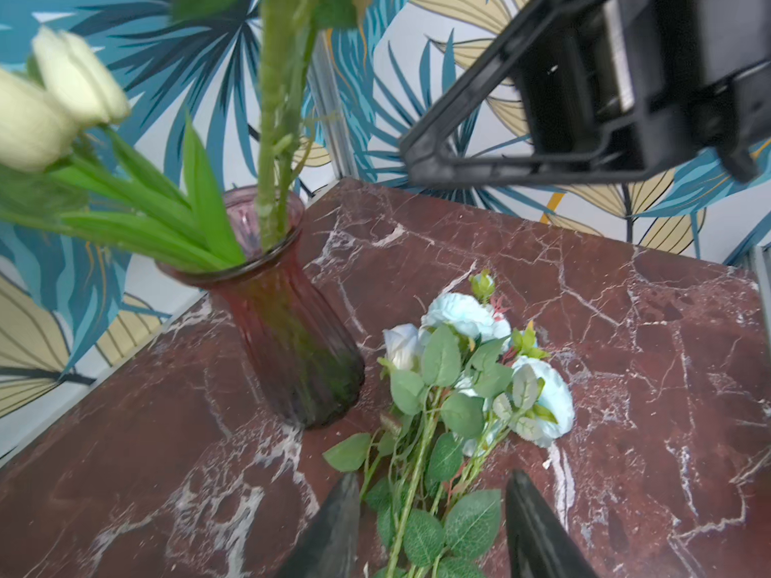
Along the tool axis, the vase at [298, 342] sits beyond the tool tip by 177 mm.
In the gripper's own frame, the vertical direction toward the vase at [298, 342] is down.
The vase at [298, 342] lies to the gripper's left.
